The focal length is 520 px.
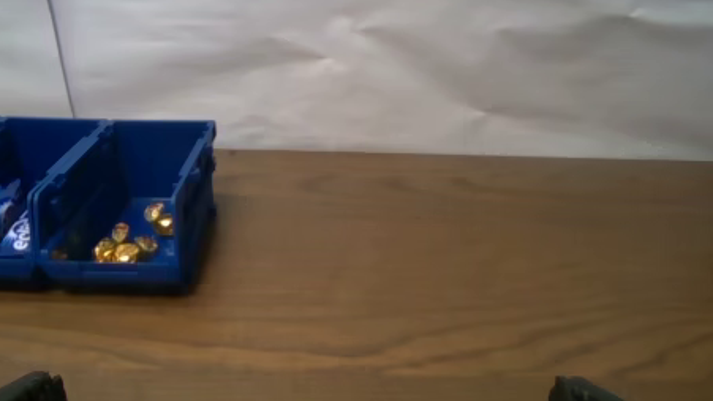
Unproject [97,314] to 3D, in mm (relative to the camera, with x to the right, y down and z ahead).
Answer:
(-181, 80, 343)

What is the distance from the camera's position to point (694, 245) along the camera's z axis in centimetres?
48.3

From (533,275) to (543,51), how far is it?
26.6 cm

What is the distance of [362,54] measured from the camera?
1.828 ft

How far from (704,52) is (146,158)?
0.583 meters

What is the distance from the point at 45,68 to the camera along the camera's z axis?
1.771 ft

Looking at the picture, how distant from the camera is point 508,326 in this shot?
0.367m

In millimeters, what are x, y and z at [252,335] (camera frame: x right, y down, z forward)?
(-70, 90, 338)

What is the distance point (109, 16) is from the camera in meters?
0.522

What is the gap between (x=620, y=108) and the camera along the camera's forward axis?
603mm

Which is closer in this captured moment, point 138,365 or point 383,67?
point 138,365

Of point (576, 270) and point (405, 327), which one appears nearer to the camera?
point (405, 327)

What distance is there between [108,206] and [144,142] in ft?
0.229

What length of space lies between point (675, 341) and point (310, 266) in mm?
262

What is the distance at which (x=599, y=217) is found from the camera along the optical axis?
20.36 inches

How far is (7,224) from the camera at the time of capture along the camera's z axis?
1.273 ft

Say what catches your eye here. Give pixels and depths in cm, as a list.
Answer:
- white sheet [443, 26]: 54.9 cm

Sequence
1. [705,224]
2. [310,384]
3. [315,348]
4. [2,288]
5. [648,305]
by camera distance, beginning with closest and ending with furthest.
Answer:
[310,384] < [315,348] < [2,288] < [648,305] < [705,224]
